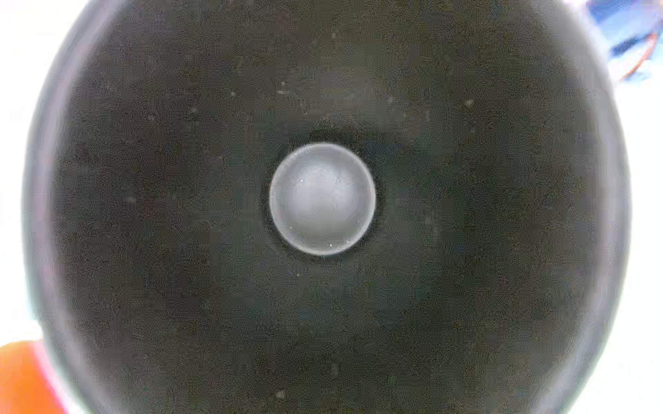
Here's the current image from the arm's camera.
Prompt: From the camera, how far is the surface at (571,344) (centimetres)? Round it.
Response: 6 centimeters.

Prompt: Is the surface at (363,386) less than 13 centimeters from the camera?
Response: Yes.

Prompt: how far away is the surface at (571,344) from the surface at (307,385)
(Unit: centimetres) Round it.
Response: 6 centimeters.

Prompt: Work out how far the surface at (570,356) is from the camera's viewpoint. (Unit: centimetres) Round it.
Response: 5 centimeters.

